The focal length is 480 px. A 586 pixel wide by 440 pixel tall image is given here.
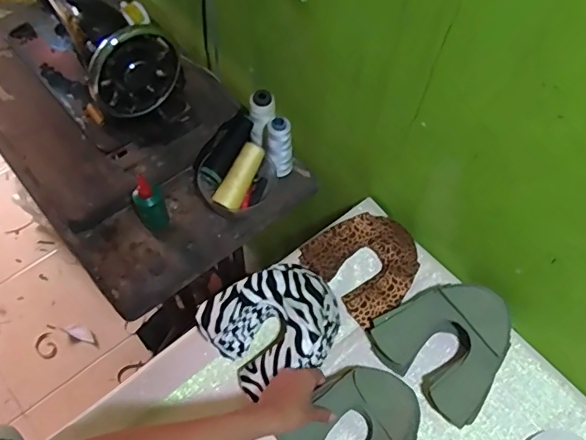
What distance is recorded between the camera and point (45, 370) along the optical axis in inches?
53.80

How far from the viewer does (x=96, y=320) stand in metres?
1.435

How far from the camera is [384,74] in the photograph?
2.114ft

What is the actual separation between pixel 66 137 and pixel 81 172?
0.084 m

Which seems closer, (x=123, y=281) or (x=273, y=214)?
(x=123, y=281)

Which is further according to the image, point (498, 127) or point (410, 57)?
point (410, 57)

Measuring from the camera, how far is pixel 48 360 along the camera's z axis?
4.518 feet

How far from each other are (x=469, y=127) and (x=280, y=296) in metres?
0.315

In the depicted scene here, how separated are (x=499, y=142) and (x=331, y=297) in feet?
0.956

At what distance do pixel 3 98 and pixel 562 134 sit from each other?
0.894 meters

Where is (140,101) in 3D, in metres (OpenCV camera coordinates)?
(-0.232, -0.178, 0.754)

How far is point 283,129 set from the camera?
75.9 cm

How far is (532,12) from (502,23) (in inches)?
1.23

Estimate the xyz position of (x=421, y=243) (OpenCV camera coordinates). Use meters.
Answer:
(0.203, 0.038, 0.758)

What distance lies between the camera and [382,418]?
605mm

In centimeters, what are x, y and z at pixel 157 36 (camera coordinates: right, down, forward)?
(-18.7, -25.2, 69.4)

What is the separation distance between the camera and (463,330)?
0.652 meters

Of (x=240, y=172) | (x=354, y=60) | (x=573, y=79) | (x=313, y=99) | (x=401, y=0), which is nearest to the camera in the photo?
(x=573, y=79)

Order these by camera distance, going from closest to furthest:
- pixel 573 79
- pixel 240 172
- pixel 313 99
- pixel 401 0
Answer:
pixel 573 79 → pixel 401 0 → pixel 240 172 → pixel 313 99

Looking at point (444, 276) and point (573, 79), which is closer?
point (573, 79)

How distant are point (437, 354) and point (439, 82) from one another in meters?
0.370

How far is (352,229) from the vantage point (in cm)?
75.0

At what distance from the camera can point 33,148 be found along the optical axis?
33.32 inches
